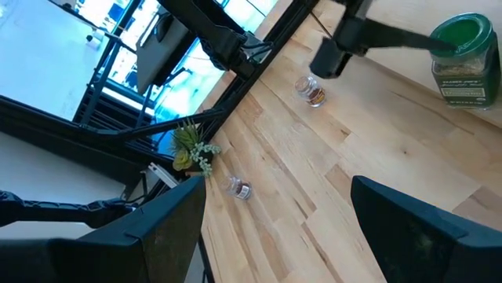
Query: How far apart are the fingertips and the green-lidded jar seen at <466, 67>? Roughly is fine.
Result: 0.24 m
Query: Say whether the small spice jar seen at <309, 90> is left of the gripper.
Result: No
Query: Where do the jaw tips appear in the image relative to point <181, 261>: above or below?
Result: Above
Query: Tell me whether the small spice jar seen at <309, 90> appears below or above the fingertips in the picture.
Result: Above
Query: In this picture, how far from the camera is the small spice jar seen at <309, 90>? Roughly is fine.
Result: 0.48 m
